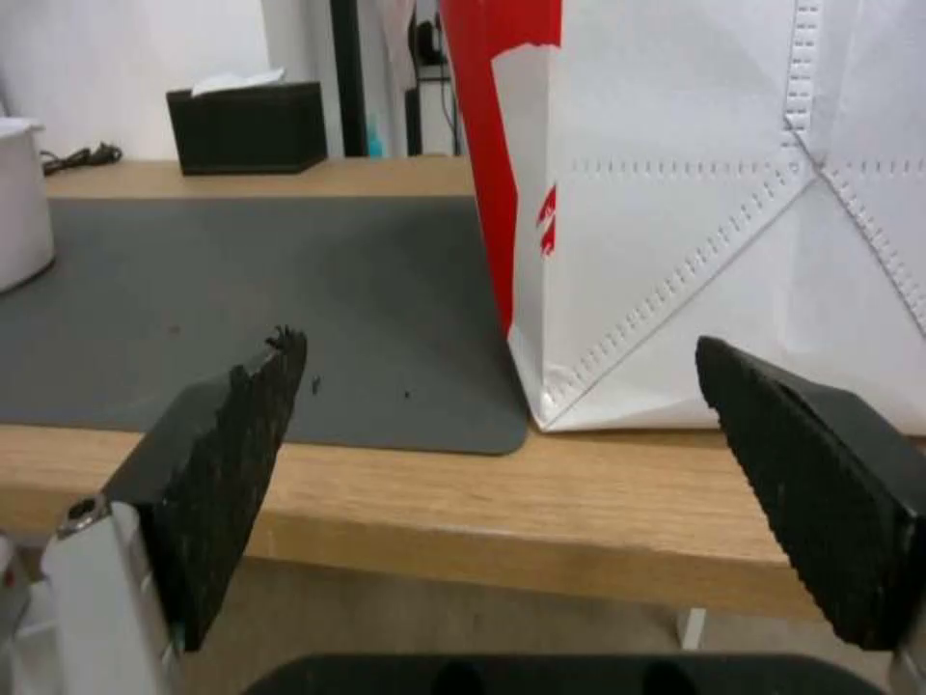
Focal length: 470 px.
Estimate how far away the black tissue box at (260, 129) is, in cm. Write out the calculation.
Real size ≈ 22.6 cm
Endpoints: (175, 135), (323, 126)
Size in the image = √((323 − 175)² + (135 − 126)²) = 148 px
Distance from the camera = focal length × real size ÷ size in the image = 470 × 22.6 ÷ 148 = 71.8 cm
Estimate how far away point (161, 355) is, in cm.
32.6
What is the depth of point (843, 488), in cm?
8.1
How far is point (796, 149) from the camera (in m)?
0.21
